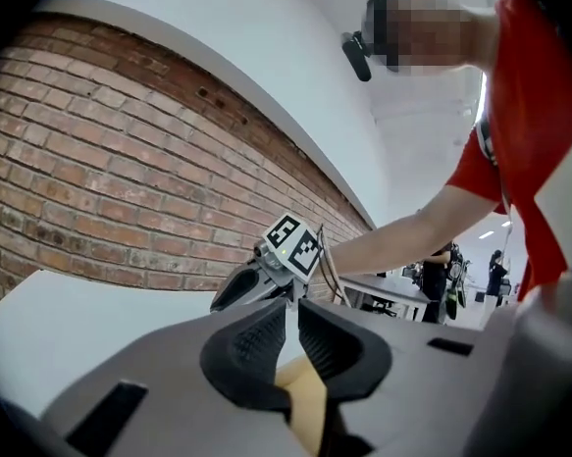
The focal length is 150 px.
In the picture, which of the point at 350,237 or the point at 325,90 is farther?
the point at 350,237

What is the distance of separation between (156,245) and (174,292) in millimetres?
159

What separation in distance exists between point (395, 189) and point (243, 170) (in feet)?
11.293

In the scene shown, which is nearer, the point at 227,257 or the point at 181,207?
the point at 181,207

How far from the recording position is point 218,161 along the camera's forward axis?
483mm

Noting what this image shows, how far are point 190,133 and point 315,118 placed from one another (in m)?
0.575

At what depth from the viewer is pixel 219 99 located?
432mm

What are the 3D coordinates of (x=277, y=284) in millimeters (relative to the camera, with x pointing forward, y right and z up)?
(200, -13, -79)

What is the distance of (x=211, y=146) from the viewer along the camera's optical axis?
1.494ft

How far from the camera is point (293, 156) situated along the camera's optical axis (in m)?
0.757

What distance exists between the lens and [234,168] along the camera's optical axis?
53.2 cm

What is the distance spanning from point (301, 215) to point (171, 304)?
0.727m

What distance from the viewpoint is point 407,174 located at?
265.4cm

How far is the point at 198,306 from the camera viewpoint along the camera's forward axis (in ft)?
1.037

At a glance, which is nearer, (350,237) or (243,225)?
(243,225)

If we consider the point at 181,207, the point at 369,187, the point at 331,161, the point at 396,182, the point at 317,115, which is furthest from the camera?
the point at 396,182

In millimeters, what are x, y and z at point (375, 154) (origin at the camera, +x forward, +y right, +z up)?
(1604, 1138, 952)

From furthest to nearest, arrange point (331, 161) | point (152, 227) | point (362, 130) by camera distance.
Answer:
point (362, 130) → point (331, 161) → point (152, 227)

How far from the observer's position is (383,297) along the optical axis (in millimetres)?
1010

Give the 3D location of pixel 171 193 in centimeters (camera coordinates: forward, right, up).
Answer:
(38.8, -35.3, 10.6)

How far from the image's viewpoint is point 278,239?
8.60 inches

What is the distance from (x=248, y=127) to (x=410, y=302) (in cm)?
151.8

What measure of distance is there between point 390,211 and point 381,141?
147.8 centimetres
